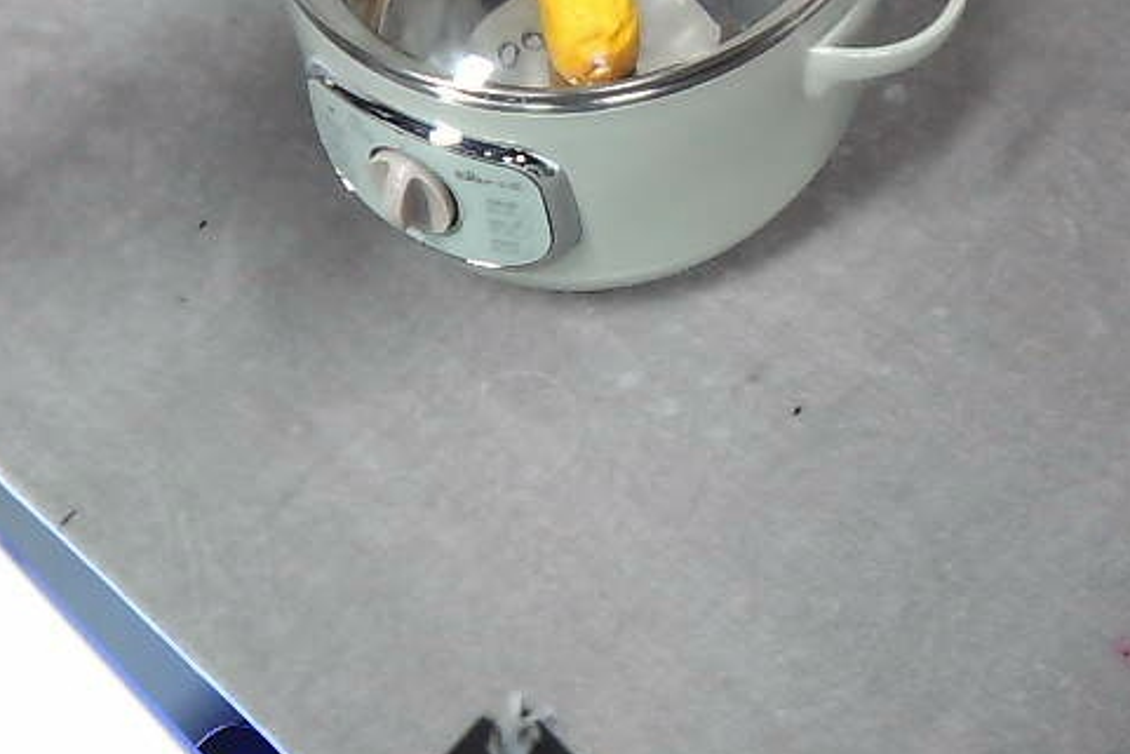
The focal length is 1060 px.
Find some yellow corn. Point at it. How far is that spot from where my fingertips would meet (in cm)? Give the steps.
Where the fingertips would meet: pixel (518, 741), depth ≈ 13.4 cm
Yellow corn: pixel (590, 24), depth ≈ 42.7 cm
Forward = object depth − fingertip depth = 42.7 − 13.4 = 29.3 cm
Right of the fingertips ≈ 2.9 cm
Down from the fingertips ≈ -23.2 cm
Distance = √(forward² + right² + down²) = √(29.3² + 2.9² + (-23.2)²) = 37.5 cm
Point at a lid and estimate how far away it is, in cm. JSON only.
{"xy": [508, 41], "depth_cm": 51.0}
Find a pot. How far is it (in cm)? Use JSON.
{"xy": [550, 186], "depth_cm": 39.0}
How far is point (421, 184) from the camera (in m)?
0.40
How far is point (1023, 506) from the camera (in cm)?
43.4
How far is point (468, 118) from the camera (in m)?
0.37
